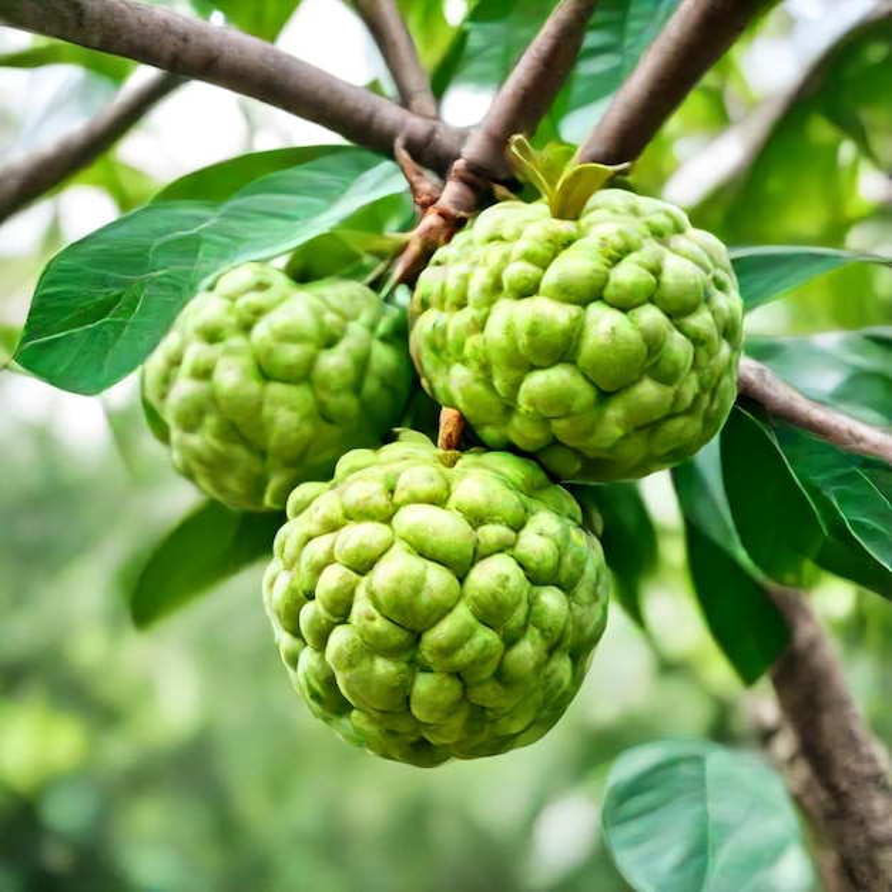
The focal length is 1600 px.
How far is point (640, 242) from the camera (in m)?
0.40
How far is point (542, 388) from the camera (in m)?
0.39
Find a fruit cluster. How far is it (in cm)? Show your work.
Position in the image: (416, 517)
Edges: (279, 650), (677, 210)
Apparent size = √((677 - 279)² + (650 - 210)²) = 593 px
Actual size ≈ 14.8 cm
Depth = focal length × actual size / apparent size = 1600 × 14.8 / 593 = 39.9 cm
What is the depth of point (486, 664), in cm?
38.0
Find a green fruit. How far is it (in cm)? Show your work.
Position in the image: (435, 600)
Edges: (272, 563), (597, 637)
Apparent size = √((597 - 272)² + (637 - 563)²) = 333 px
Actual size ≈ 8.1 cm
Depth = focal length × actual size / apparent size = 1600 × 8.1 / 333 = 38.9 cm
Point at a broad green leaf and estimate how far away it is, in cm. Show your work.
Position in the image: (175, 261)
Edges: (16, 358), (378, 156)
Apparent size = √((378 - 16)² + (358 - 156)²) = 415 px
Actual size ≈ 10.6 cm
Depth = focal length × actual size / apparent size = 1600 × 10.6 / 415 = 40.9 cm
